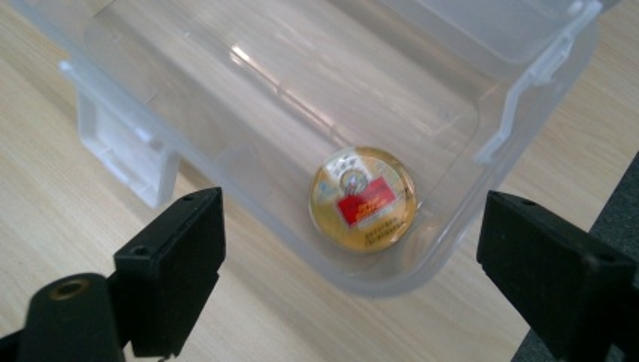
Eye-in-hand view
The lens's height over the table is 23.7 centimetres.
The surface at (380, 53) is 0.0 centimetres above the table.
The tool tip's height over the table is 12.7 centimetres.
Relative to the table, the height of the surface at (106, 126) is 6.0 centimetres.
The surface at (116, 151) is 5.4 centimetres above the table.
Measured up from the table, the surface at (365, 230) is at 3.5 centimetres.
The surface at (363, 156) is 3.8 centimetres above the table.
